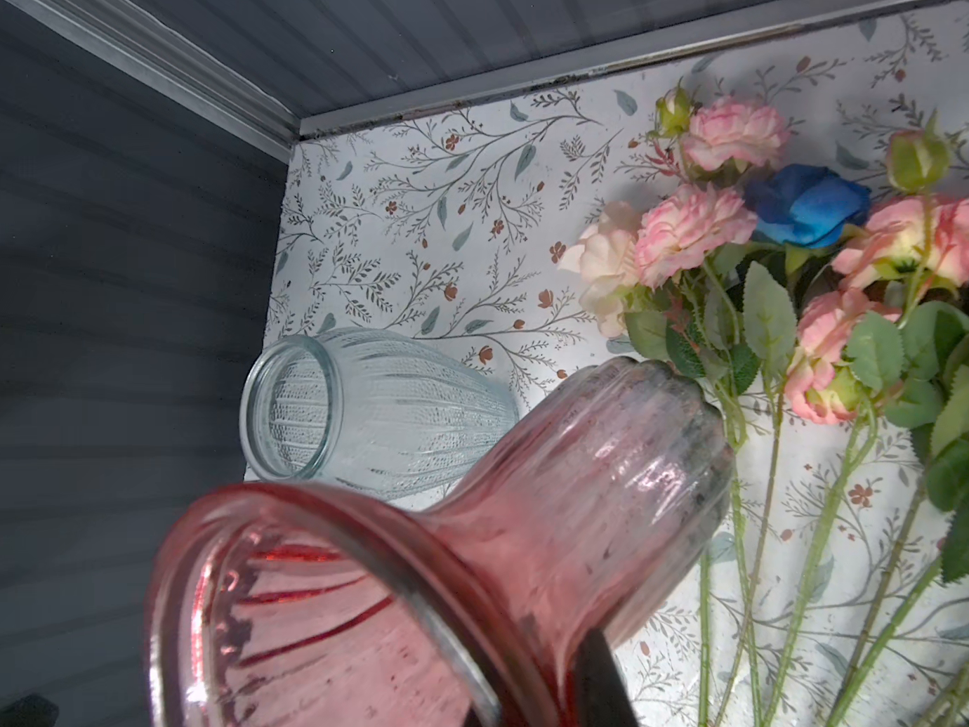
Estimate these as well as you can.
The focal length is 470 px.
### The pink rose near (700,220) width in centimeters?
4.3

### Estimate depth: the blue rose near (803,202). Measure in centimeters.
27.7

